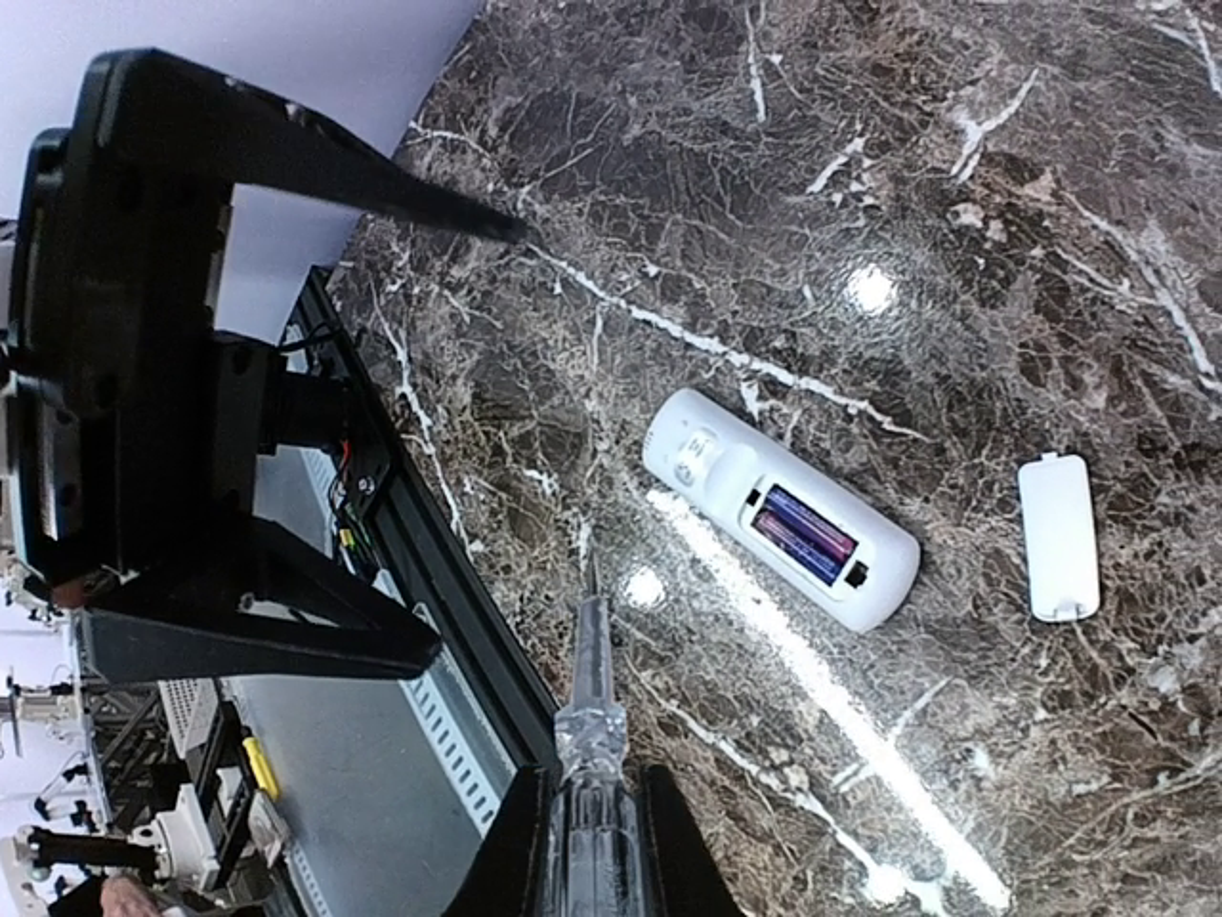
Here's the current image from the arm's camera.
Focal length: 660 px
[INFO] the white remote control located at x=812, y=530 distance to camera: 25.5 centimetres
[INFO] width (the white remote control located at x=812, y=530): 4.2 centimetres
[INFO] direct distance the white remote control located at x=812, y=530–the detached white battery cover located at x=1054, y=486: 10.0 centimetres
